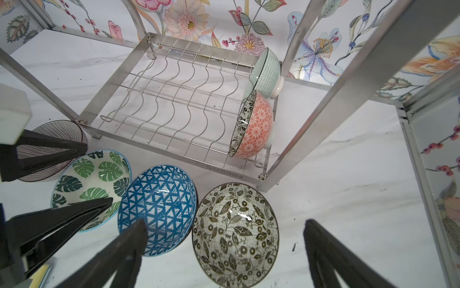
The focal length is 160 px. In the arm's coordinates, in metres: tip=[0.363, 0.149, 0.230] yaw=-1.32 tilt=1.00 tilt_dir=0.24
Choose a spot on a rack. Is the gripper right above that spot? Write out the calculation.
Rack: pixel (224, 171)
Going straight down, the gripper lands at: (220, 233)
Error right in the image ≈ 0.007 m
Error up in the image ≈ 0.086 m
Image right, in the arm's axes = (cos(yaw), sin(yaw)) = (cos(-1.32), sin(-1.32)) = (0.248, -0.969)
Image up, in the arm's axes = (-sin(yaw), cos(yaw)) = (0.969, 0.248)
Move = error right · image right + error up · image up = 0.007 · (0.248, -0.969) + 0.086 · (0.969, 0.248) = (0.085, 0.015) m
Target = tip + move = (0.363, 0.149) + (0.085, 0.015) = (0.448, 0.164) m
Distance to move = √(0.085² + 0.015²) = 0.086 m
Lined up (within 0.02 m)? 0.086 ≥ 0.02, so no
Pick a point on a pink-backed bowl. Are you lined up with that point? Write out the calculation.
Pink-backed bowl: pixel (256, 130)
Going straight down, the gripper lands at: (220, 233)
Error right in the image ≈ 0.051 m
Error up in the image ≈ 0.118 m
Image right, in the arm's axes = (cos(yaw), sin(yaw)) = (cos(-1.32), sin(-1.32)) = (0.248, -0.969)
Image up, in the arm's axes = (-sin(yaw), cos(yaw)) = (0.969, 0.248)
Move = error right · image right + error up · image up = 0.051 · (0.248, -0.969) + 0.118 · (0.969, 0.248) = (0.127, -0.020) m
Target = tip + move = (0.363, 0.149) + (0.127, -0.020) = (0.490, 0.129) m
Distance to move = √(0.127² + (-0.020)²) = 0.129 m
Lined up (within 0.02 m)? 0.129 ≥ 0.02, so no
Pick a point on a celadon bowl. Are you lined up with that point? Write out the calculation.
Celadon bowl: pixel (267, 70)
Going straight down, the gripper lands at: (220, 233)
Error right in the image ≈ 0.085 m
Error up in the image ≈ 0.237 m
Image right, in the arm's axes = (cos(yaw), sin(yaw)) = (cos(-1.32), sin(-1.32)) = (0.248, -0.969)
Image up, in the arm's axes = (-sin(yaw), cos(yaw)) = (0.969, 0.248)
Move = error right · image right + error up · image up = 0.085 · (0.248, -0.969) + 0.237 · (0.969, 0.248) = (0.251, -0.024) m
Target = tip + move = (0.363, 0.149) + (0.251, -0.024) = (0.614, 0.125) m
Distance to move = √(0.251² + (-0.024)²) = 0.252 m
Lined up (within 0.02 m)? 0.252 ≥ 0.02, so no
